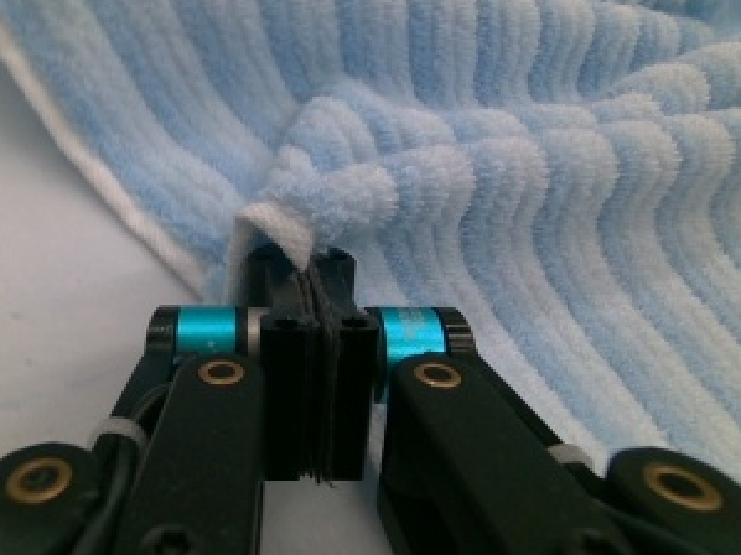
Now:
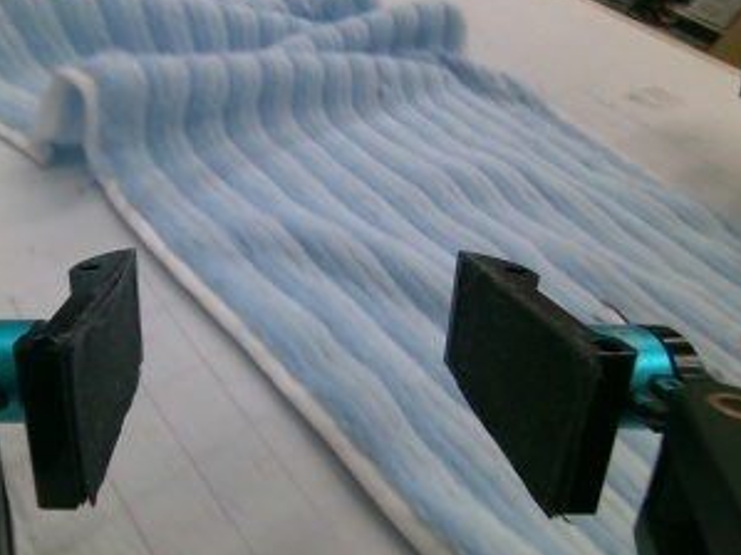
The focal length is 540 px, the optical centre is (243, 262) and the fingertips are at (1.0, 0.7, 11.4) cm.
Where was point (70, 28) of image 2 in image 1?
[281, 41]
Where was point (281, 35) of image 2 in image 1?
[625, 53]
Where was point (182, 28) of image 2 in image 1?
[465, 41]
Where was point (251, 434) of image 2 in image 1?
out of view
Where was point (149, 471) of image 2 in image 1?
out of view
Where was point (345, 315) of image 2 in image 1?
out of view
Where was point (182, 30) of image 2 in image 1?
[463, 46]
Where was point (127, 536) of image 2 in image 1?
out of view
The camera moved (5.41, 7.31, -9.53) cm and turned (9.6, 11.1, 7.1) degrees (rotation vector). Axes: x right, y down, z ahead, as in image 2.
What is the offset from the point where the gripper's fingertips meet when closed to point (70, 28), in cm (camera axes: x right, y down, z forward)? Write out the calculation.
Match in image 1: (281, 41)
Lens distortion: small
Corrected for the turn = (281, 41) rotated by (-9.6, -11.1, -7.1) degrees = (156, 143)
Parallax in y = 143 - 28 = 115 px
Pixels from centre = 143 - 262 = -119 px
Depth = (focal length * move down - pixels from centre * move ahead) / parallax = (540 * 7.31 - (-119) * (-9.53)) / 115 = (3947.4 - 1134.07) / 115 = 2813.33 / 115 = 24.5 cm
Right of the camera = (x - centre x) * depth / focal length = (70 - 243) * 24.5 / 540 = -7.8 cm
Down from the camera = (y - centre y) * depth / focal length = (28 - 262) * 24.5 / 540 = -10.6 cm
Offset = (right, down, depth) - fingertips = (-7.8, -10.6, 24.5) - (1.0, 0.7, 11.4) = (-8.8, -11.3, 13.1) cm
Between the fingers? no
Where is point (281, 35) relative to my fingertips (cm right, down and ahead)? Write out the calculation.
Match in image 1: (625, 53)
Lens distortion: small
Corrected for the turn = (625, 53) rotated by (-9.6, -11.1, -7.1) degrees = (453, 134)
Parallax in x = 453 - 281 = 172 px
Pixels from centre = 453 - 243 = 210 px
Depth = (focal length * move right - pixels from centre * move ahead) / parallax = (540 * 5.41 - 210 * (-9.53)) / 172 = (2921.4 - (-2001.3)) / 172 = 4922.7 / 172 = 28.6 cm
Right of the camera = (x - centre x) * depth / focal length = (281 - 243) * 28.6 / 540 = 2.0 cm
Down from the camera = (y - centre y) * depth / focal length = (35 - 262) * 28.6 / 540 = -12.0 cm
Offset = (right, down, depth) - fingertips = (2.0, -12.0, 28.6) - (1.0, 0.7, 11.4) = (1.0, -12.7, 17.2) cm
Between the fingers? no
